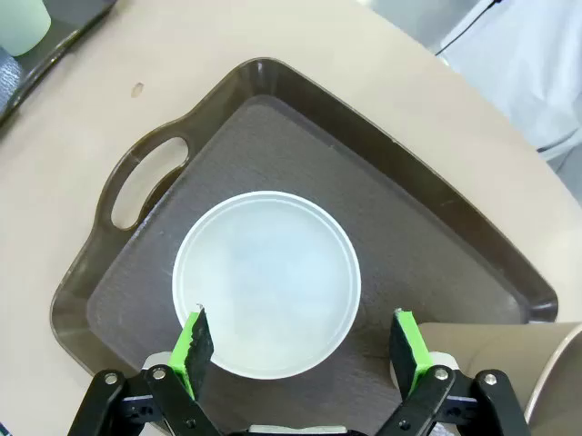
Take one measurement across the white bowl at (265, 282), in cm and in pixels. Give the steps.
Physical span ≈ 11.6 cm
Edges: (206, 212), (330, 355)
Span in the image = sqrt((330 - 206)^2 + (355 - 212)^2) = 189 px
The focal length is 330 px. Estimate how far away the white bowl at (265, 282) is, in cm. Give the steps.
Depth = focal length * physical span / span in the image = 330 * 11.6 / 189 = 20.3 cm
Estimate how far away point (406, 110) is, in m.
0.29
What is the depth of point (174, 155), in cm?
25.0
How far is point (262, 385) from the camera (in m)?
0.23
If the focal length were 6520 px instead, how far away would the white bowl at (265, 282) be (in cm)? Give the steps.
Depth = focal length * physical span / span in the image = 6520 * 11.6 / 189 = 400.2 cm
